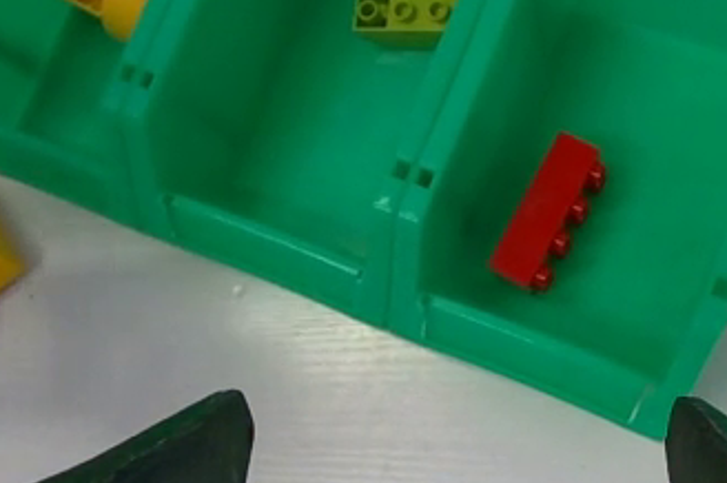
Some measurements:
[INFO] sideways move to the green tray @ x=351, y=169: Left 59 mm.
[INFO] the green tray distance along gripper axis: 223 mm.
